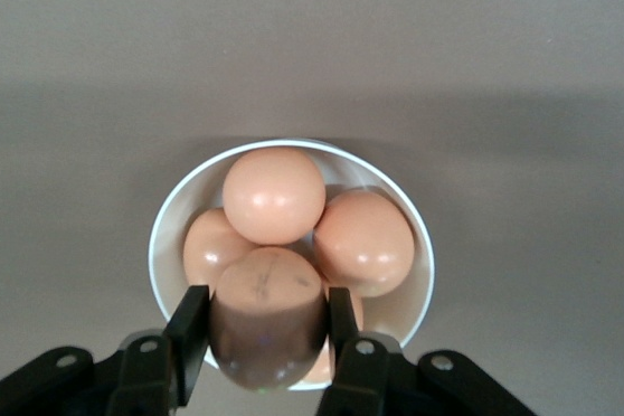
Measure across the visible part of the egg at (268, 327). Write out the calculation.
Actual size ≈ 4.7 cm
Edge pixels: (268, 247), (268, 387)
Size in pixels = 387 - 247 = 140 px
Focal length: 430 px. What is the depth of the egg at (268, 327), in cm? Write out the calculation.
Depth = focal length · actual size / size in pixels = 430 · 4.7 / 140 = 14.4 cm
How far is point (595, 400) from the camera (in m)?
0.245
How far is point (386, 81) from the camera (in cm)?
19.7
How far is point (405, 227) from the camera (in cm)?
17.5
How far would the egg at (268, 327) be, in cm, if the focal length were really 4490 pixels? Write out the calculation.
Depth = focal length · actual size / size in pixels = 4490 · 4.7 / 140 = 150.7 cm
